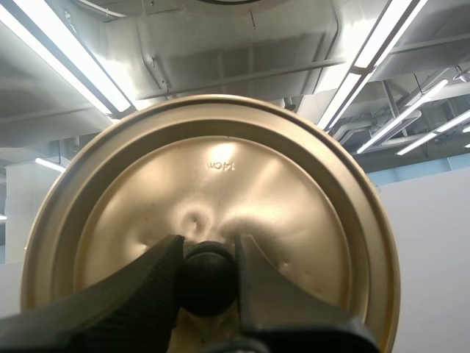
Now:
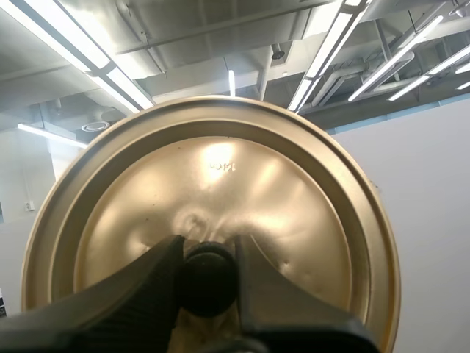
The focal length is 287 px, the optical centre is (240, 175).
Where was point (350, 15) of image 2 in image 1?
[359, 75]
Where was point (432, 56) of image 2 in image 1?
[438, 115]
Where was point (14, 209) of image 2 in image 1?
[18, 241]
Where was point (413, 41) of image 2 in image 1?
[420, 101]
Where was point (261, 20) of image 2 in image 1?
[274, 75]
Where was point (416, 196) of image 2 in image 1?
[430, 261]
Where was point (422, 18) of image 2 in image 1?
[427, 81]
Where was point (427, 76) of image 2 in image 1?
[435, 134]
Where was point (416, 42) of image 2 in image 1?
[422, 101]
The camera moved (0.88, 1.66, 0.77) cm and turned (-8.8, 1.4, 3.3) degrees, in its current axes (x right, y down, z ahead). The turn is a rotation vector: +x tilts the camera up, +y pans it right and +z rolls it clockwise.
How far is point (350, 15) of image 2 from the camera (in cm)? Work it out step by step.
Match in image 1: (359, 75)
Lens distortion: small
Corrected for the turn = (359, 75) rotated by (8.8, -1.4, -3.3) degrees = (351, 17)
Parallax in y = 17 − 15 = 2 px, too small to triangulate
Depth ≈ 212.9 cm
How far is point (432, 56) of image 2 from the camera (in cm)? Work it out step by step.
Match in image 1: (438, 115)
Lens distortion: small
Corrected for the turn = (438, 115) rotated by (8.8, -1.4, -3.3) degrees = (432, 57)
Parallax in y = 57 − 56 = 1 px, too small to triangulate
Depth ≈ 454.7 cm
